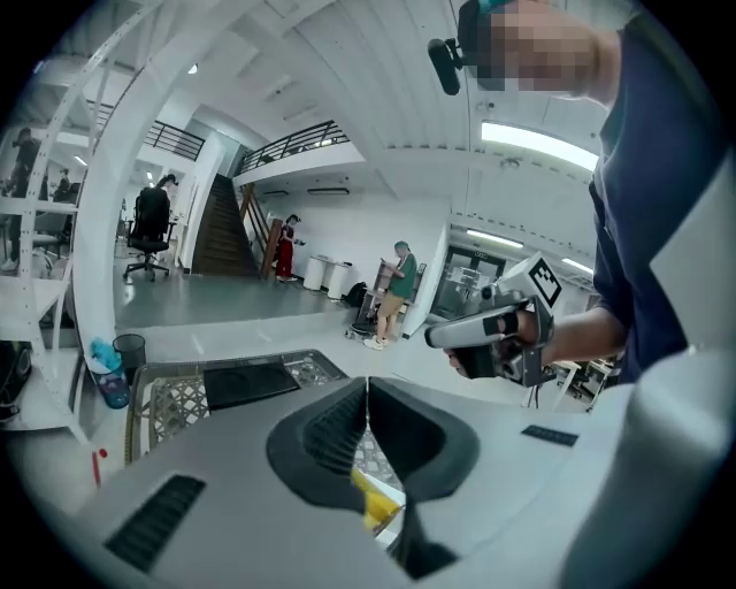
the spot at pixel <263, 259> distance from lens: 3.16 m.
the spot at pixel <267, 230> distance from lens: 3.34 m.
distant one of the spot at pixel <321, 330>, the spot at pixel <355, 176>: The spot at pixel <355, 176>.
